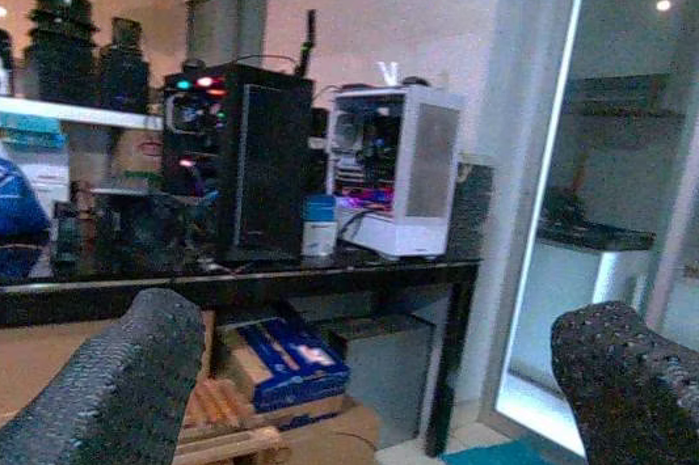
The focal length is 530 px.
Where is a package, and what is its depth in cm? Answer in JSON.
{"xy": [277, 360], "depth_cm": 117.6}
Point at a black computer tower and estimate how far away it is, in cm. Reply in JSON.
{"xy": [235, 118], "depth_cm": 100.4}
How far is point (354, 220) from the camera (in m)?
1.436
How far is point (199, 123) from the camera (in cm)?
124.6
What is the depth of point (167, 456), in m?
0.087
